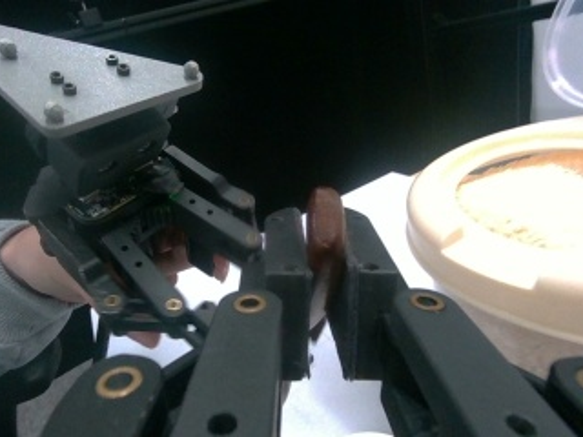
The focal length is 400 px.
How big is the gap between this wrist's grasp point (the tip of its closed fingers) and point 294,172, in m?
1.223

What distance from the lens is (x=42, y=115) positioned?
13.6cm

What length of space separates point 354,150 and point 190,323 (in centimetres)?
131.8

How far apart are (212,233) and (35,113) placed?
85 millimetres

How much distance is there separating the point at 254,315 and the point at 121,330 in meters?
0.103

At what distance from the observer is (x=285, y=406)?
30.3 cm

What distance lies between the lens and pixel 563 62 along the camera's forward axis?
10.47 inches

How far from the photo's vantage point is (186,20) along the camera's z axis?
1022 mm

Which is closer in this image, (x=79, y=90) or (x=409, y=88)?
(x=79, y=90)

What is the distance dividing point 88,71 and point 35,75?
19 mm

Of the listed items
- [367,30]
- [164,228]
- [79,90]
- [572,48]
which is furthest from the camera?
[367,30]

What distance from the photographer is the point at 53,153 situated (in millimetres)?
160

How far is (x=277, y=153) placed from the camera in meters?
1.273

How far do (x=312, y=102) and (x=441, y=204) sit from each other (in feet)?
3.707

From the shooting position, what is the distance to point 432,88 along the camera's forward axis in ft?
4.648

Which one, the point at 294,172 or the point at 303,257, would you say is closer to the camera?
the point at 303,257

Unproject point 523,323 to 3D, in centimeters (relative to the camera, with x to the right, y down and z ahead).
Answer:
(8.7, 3.9, 15.0)

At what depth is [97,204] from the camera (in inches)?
6.58

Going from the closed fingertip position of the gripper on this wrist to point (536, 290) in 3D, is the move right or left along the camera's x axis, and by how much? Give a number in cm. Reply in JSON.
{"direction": "right", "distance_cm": 8.3}

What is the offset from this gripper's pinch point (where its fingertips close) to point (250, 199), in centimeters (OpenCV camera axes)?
(-2.5, -1.6, 8.3)

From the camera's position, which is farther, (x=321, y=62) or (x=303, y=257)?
(x=321, y=62)

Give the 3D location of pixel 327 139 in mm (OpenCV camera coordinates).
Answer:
(119, -269, 1348)

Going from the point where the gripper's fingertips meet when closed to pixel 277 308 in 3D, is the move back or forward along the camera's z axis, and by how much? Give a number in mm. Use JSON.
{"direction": "back", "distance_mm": 44}

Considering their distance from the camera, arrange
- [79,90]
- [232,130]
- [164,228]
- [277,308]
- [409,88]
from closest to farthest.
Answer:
[277,308] → [79,90] → [164,228] → [232,130] → [409,88]

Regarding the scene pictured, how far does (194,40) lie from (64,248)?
40.44 inches

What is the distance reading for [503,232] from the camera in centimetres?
18.1

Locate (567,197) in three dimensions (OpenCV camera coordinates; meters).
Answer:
(0.151, -0.011, 0.220)
